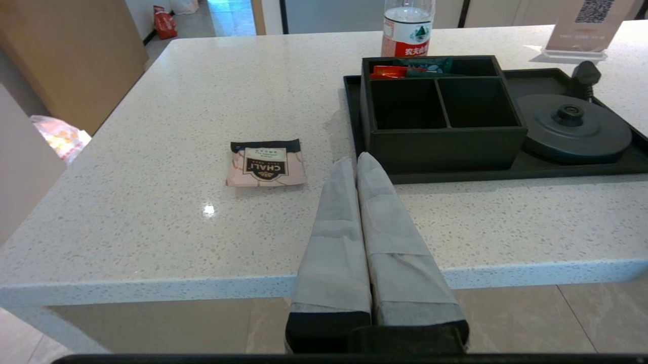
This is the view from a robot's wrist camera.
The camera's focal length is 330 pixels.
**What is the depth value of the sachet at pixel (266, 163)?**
Approx. 16 inches.

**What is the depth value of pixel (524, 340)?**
Approx. 42 inches.

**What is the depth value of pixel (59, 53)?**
Approx. 66 inches.

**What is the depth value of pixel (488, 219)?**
Approx. 13 inches.

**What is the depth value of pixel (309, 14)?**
Approx. 68 inches.

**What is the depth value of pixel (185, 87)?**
Approx. 22 inches.

